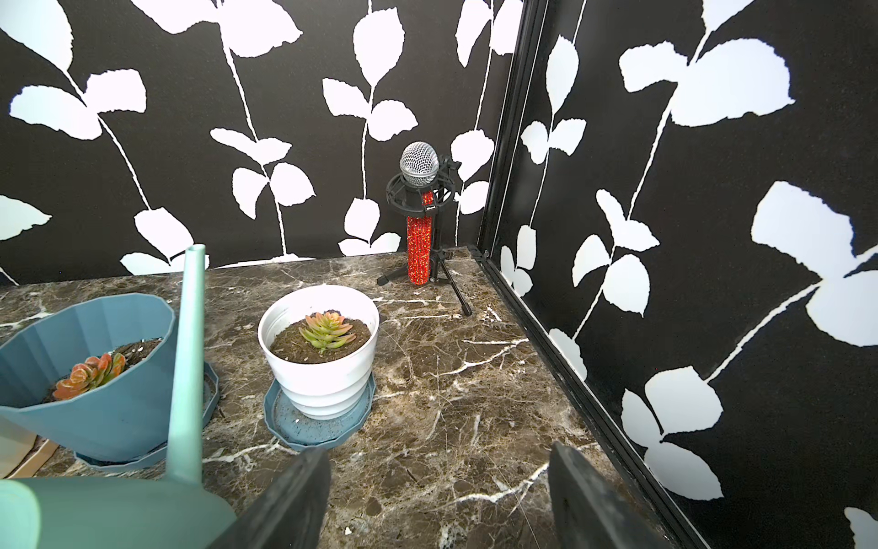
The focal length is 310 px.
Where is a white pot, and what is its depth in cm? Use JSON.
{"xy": [324, 387], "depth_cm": 32.8}
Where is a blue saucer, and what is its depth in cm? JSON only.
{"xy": [303, 433], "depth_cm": 37.2}
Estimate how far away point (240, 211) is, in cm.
59.1
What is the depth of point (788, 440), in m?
0.292
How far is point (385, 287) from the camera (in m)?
0.607
